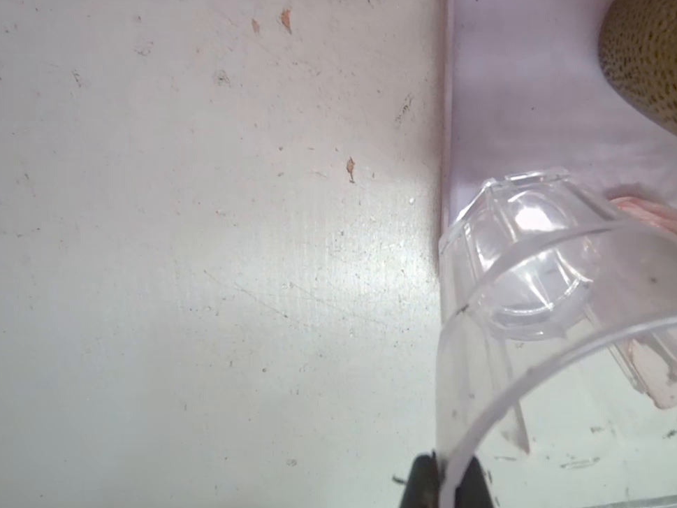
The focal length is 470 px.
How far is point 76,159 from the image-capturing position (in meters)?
0.22

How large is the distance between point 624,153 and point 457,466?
0.19 meters

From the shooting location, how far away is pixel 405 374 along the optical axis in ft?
0.87

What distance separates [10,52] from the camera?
0.20 meters

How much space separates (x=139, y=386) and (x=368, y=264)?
129 millimetres

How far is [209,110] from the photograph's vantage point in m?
0.21

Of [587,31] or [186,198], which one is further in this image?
[186,198]

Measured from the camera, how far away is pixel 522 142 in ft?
0.68

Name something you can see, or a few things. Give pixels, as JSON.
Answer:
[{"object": "clear glass", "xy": [520, 242]}]

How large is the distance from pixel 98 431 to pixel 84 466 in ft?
0.07

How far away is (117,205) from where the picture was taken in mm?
229

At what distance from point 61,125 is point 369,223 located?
0.13 m

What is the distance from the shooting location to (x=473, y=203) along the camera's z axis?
0.22 meters

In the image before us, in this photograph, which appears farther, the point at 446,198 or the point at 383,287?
the point at 383,287

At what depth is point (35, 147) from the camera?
220mm

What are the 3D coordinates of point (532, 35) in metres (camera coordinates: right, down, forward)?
(0.085, -0.090, 0.188)

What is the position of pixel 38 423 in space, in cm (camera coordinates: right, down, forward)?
(-14.2, 7.7, 27.6)
